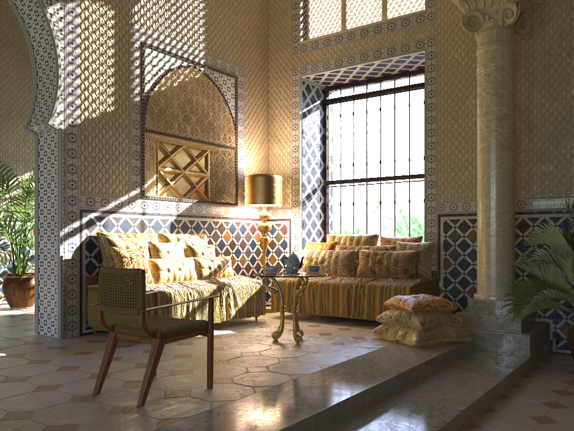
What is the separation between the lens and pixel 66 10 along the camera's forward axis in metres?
8.33

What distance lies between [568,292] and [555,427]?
2.42 metres

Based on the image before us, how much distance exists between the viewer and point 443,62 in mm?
9916

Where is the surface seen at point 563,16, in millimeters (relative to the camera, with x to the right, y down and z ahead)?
(4435, -3184, 8767)

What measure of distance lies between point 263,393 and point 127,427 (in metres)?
1.37

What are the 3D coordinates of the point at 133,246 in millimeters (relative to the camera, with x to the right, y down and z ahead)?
(-2420, 495, 8573)

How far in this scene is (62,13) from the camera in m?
8.28

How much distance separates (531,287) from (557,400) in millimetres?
1487

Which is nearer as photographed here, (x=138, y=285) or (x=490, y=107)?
(x=138, y=285)

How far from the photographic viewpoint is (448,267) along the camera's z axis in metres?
9.68

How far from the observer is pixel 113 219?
8.84 metres

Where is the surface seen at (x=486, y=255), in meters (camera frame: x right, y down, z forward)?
(3.12, 0.62, 8.40)

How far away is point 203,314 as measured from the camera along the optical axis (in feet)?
28.0

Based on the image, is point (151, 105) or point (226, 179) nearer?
point (151, 105)

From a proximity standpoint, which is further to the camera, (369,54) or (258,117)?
(258,117)

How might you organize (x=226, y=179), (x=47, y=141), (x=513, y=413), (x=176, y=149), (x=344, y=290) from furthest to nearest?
(x=226, y=179), (x=176, y=149), (x=344, y=290), (x=47, y=141), (x=513, y=413)

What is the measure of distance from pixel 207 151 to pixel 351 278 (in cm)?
387

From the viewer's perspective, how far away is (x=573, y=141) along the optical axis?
338 inches

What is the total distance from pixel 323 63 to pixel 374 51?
1193 mm

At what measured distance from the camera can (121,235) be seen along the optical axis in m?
8.73

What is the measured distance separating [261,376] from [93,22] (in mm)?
6212

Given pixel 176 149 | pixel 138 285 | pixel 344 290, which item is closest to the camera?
pixel 138 285

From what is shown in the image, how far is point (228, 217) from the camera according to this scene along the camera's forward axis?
36.4ft
